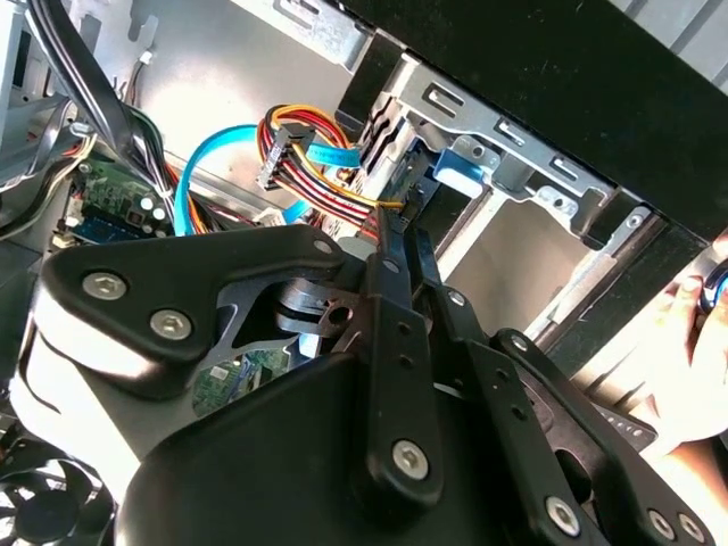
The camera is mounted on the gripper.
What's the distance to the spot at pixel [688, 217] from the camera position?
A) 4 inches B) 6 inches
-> B
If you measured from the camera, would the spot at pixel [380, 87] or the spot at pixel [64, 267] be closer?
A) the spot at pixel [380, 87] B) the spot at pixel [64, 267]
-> B
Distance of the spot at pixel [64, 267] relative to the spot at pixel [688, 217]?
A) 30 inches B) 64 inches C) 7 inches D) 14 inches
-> C
